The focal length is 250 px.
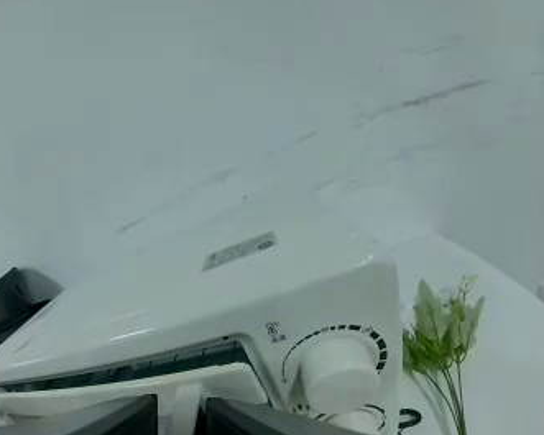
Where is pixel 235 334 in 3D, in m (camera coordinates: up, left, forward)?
(-0.053, 0.015, 0.105)

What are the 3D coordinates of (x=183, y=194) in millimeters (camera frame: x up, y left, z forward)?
(58, 197, 549)

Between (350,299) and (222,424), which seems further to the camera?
(350,299)

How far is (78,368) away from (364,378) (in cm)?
16.9

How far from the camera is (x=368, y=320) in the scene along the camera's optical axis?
0.356ft

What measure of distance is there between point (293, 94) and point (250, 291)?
515 millimetres

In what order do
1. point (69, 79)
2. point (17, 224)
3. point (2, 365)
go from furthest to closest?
point (17, 224)
point (69, 79)
point (2, 365)

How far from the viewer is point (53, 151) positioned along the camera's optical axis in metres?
0.48

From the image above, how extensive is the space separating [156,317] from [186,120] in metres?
0.50

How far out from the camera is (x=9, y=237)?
0.50 meters

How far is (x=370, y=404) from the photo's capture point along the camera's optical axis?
12.4 centimetres

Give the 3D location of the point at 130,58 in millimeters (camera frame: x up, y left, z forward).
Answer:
(376, 280, 470)

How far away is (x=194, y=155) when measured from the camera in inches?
21.05

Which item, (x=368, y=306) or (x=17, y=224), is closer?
(x=368, y=306)

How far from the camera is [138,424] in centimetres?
6.4

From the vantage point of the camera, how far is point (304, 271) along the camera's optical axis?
0.11 metres

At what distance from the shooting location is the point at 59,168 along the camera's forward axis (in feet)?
1.62

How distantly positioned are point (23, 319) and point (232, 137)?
83.9cm

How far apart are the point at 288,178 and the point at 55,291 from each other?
77.4cm

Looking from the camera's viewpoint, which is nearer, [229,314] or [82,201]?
[229,314]

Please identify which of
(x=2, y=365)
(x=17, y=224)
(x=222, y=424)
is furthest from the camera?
(x=17, y=224)

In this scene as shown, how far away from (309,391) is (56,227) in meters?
0.74

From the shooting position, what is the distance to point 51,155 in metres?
0.48
